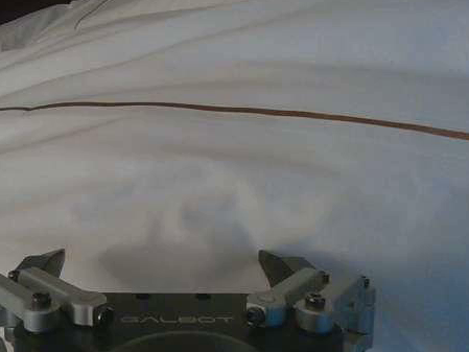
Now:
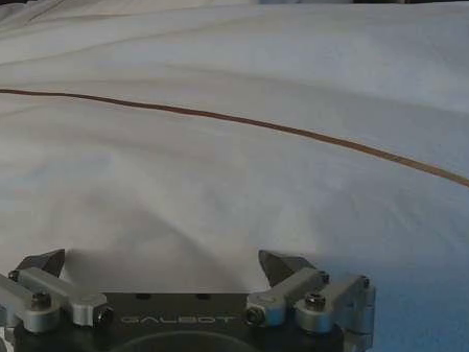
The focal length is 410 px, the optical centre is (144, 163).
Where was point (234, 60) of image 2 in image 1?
[318, 51]
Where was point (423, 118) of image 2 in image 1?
out of view
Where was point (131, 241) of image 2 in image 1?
[239, 259]
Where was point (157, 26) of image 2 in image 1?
[226, 21]
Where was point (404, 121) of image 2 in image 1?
out of view
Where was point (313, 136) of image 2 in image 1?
[426, 131]
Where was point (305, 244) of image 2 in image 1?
[437, 256]
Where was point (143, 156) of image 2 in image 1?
[238, 165]
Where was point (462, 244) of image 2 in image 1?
out of view
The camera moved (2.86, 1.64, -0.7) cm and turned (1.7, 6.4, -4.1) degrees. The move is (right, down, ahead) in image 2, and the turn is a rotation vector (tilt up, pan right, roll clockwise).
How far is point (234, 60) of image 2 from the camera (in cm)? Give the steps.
In image 1: (318, 51)
Lens distortion: small
Corrected for the turn = (318, 51) rotated by (-1.7, -6.4, 4.1) degrees = (272, 79)
Parallax in x = 272 − 234 = 38 px
Pixels from centre = 272 − 144 = 128 px
Depth = (focal length × move right − pixels from centre × move ahead) / parallax = (410 × 2.86 − 128 × (-0.7)) / 38 = (1172.6 − (-89.6)) / 38 = 1262.2 / 38 = 33.2 cm
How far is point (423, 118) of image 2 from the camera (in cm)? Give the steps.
In image 1: out of view, so can't triangulate
Depth ≈ 25.8 cm
